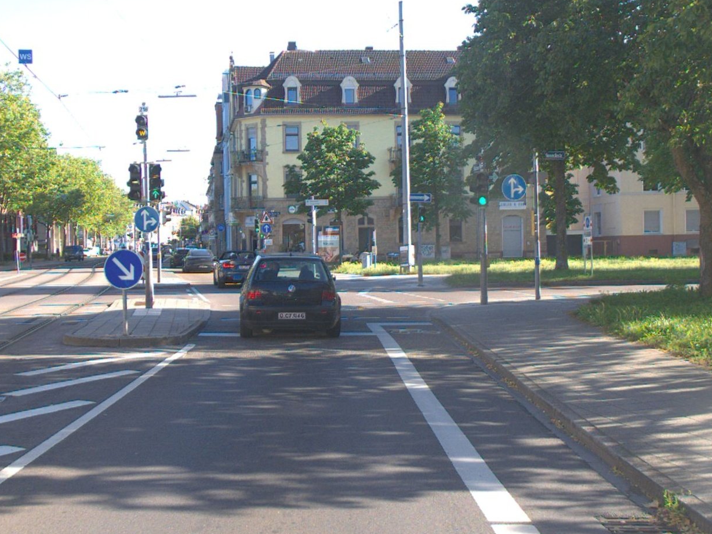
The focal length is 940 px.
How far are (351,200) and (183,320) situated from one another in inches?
1676

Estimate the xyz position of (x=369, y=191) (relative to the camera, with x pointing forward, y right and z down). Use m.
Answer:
(60.87, 0.87, -4.67)

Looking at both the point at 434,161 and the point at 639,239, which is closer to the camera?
the point at 434,161

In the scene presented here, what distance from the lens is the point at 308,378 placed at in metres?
10.9

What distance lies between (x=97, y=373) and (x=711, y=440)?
23.3ft

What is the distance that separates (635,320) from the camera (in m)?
14.2

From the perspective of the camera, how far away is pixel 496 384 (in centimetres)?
1061

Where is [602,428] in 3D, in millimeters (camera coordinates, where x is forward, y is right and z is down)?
(7662, 1996, 1253)

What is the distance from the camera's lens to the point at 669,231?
7754 centimetres

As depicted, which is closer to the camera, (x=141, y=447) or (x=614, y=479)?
(x=614, y=479)

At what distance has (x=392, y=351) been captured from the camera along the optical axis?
1371cm

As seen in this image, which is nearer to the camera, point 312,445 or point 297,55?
point 312,445

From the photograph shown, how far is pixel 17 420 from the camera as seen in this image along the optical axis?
8.23 m

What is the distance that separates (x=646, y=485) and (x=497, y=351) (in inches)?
259

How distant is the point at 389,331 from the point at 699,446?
10002 millimetres

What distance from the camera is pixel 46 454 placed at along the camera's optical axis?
6.90 meters

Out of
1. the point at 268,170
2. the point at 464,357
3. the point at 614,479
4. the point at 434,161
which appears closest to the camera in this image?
the point at 614,479

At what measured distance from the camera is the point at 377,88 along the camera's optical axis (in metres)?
75.6

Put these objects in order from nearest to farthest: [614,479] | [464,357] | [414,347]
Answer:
[614,479]
[464,357]
[414,347]

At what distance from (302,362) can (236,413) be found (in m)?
3.60

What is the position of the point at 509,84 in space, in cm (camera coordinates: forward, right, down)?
(2056, 338, -382)

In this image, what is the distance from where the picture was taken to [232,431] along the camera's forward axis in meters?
7.84

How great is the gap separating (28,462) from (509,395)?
200 inches
